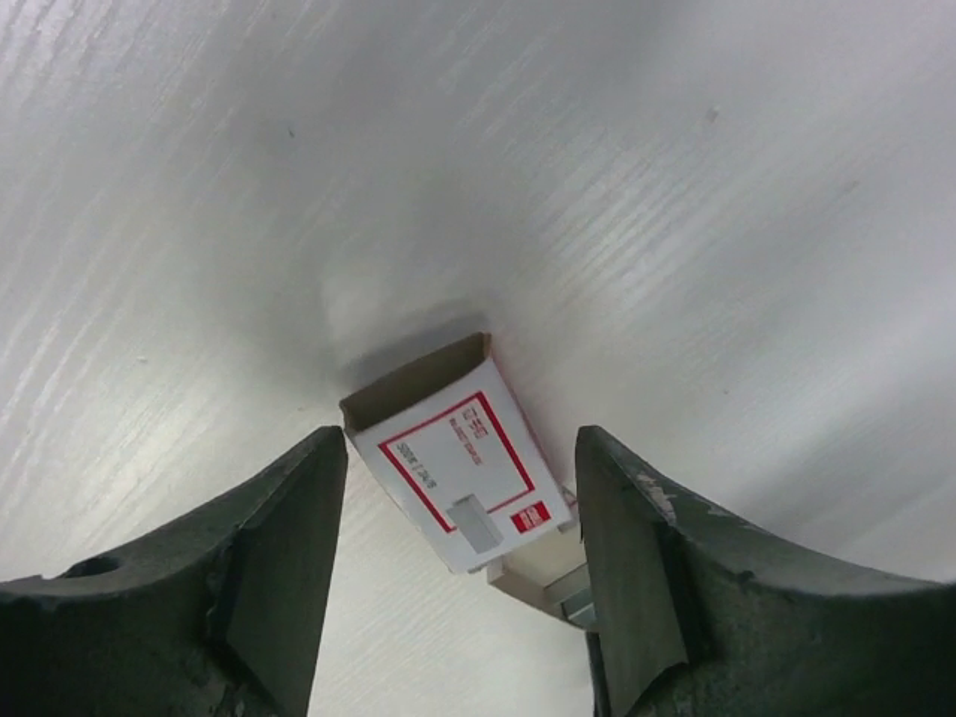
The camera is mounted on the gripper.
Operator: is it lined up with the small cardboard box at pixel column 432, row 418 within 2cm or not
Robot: Yes.
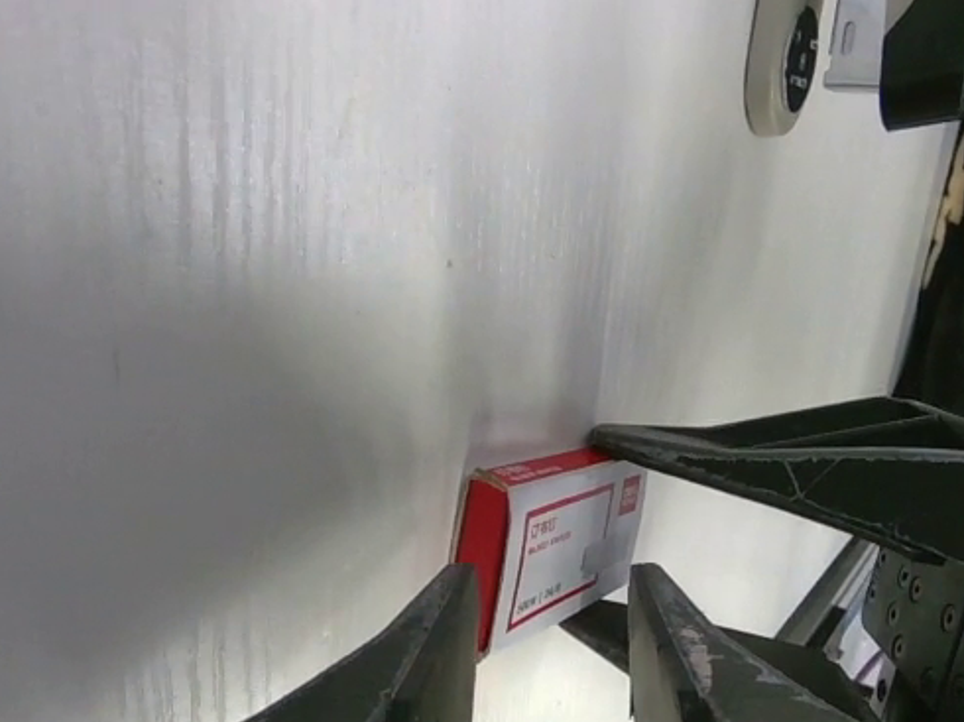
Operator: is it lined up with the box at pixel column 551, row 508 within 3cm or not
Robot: Yes.
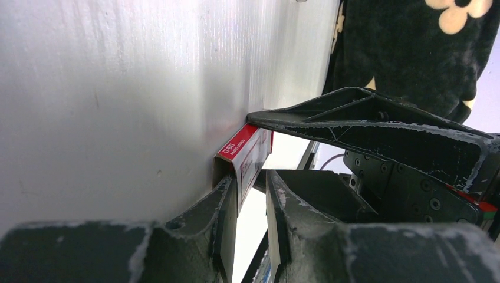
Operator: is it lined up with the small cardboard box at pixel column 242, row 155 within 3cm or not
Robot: Yes.
